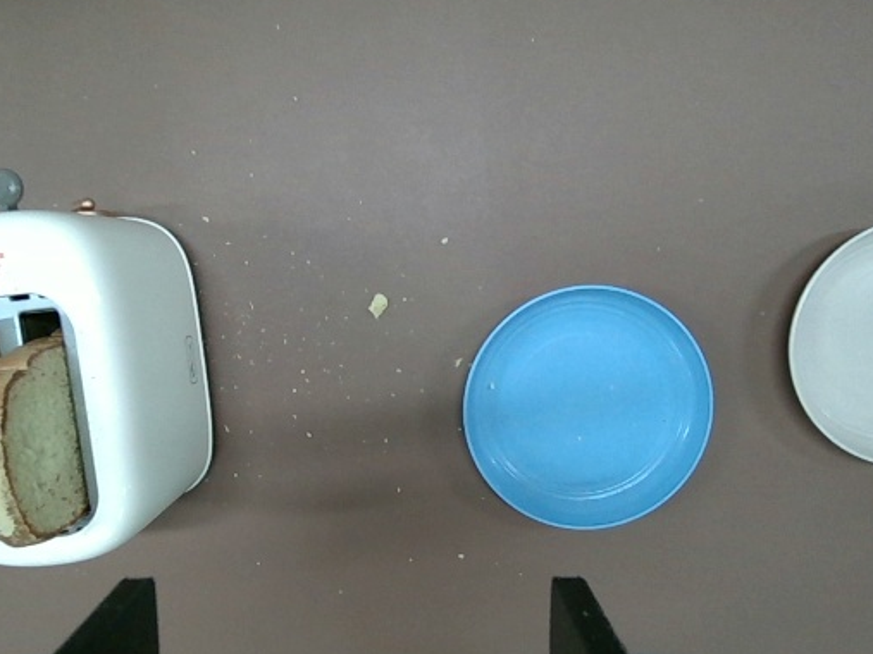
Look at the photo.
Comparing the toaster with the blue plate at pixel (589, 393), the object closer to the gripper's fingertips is the toaster.
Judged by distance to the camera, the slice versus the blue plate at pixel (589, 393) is closer.
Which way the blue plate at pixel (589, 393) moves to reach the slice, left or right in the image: left.
